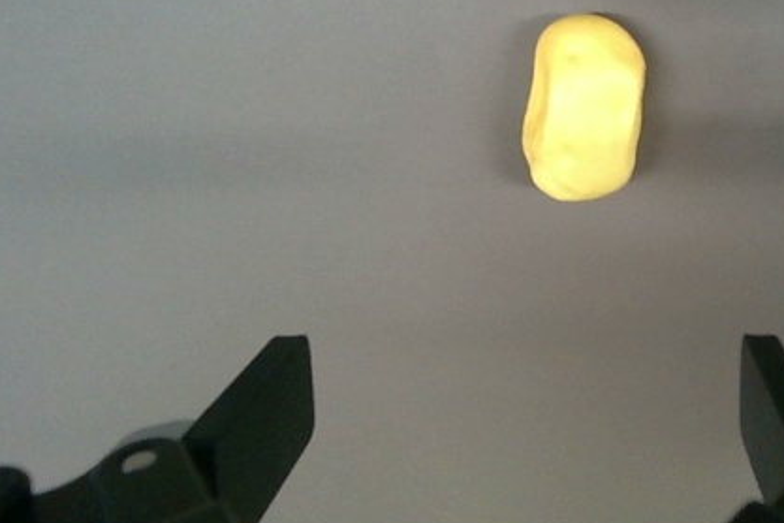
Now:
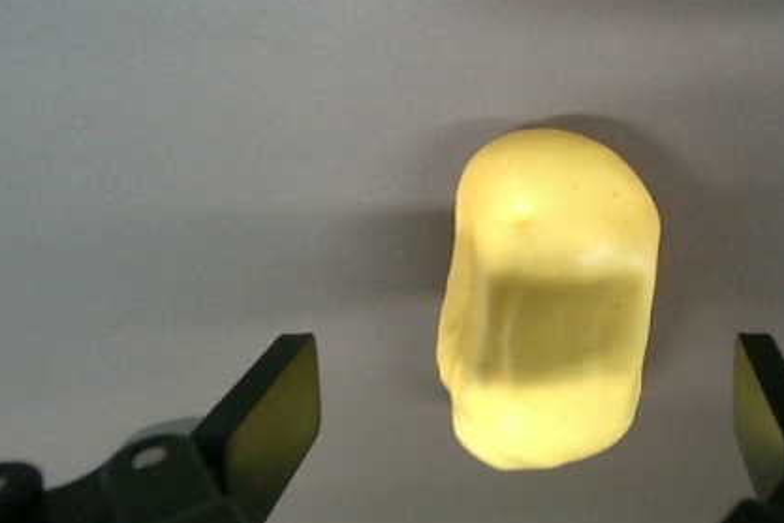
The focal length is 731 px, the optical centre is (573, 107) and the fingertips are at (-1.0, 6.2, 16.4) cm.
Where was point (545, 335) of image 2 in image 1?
[585, 117]
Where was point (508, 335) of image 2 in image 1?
[565, 116]
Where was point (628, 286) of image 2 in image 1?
[627, 89]
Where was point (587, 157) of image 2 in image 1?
[608, 26]
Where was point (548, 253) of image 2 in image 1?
[587, 73]
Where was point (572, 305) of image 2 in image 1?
[600, 100]
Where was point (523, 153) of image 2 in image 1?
[574, 23]
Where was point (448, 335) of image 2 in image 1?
[531, 128]
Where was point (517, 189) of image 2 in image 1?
[570, 40]
